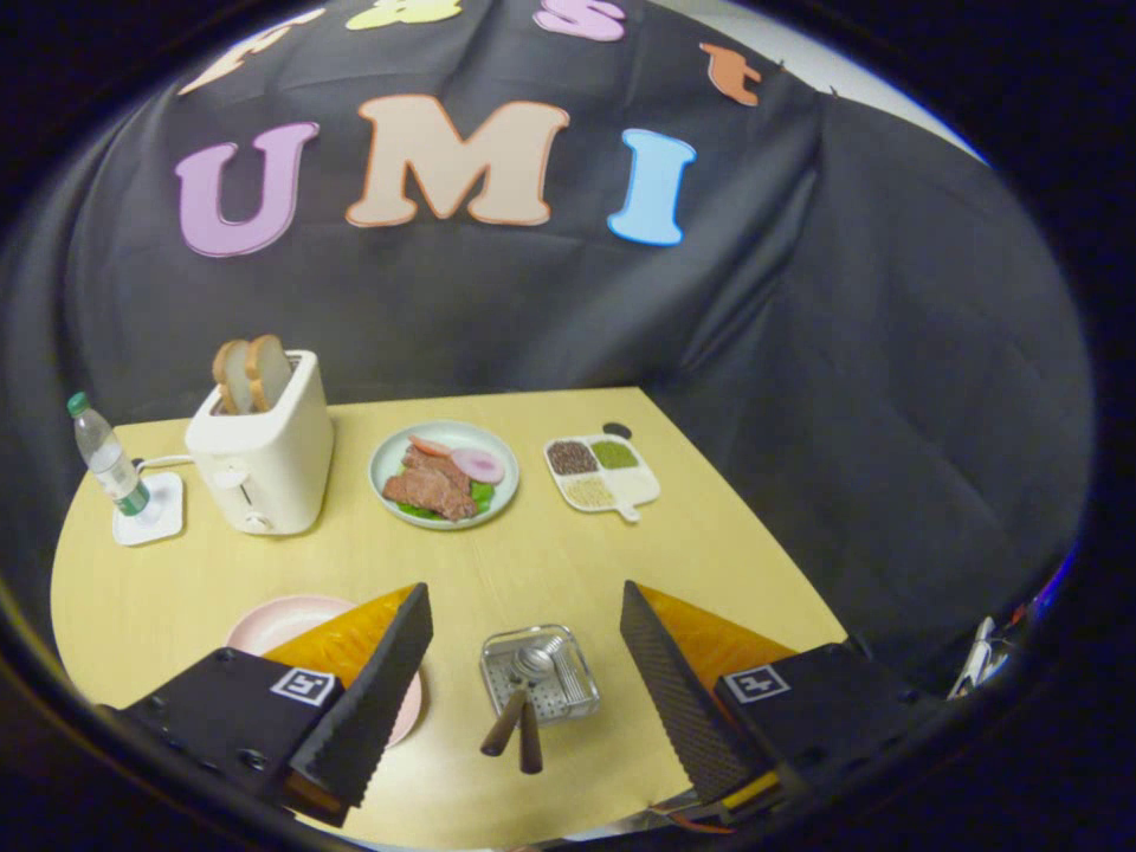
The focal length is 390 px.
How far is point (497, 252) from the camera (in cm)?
61.6
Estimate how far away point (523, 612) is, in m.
0.380
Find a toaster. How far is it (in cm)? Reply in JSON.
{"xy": [263, 451], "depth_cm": 30.2}
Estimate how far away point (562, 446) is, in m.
0.615
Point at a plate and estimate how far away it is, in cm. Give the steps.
Position in the image: (452, 433)
Endpoints: (369, 475), (518, 475)
Size in pixels = 518 − 369 = 149 px
True size ≈ 20.6 cm
Depth = focal length × true size / size in pixels = 390 × 20.6 / 149 = 53.9 cm
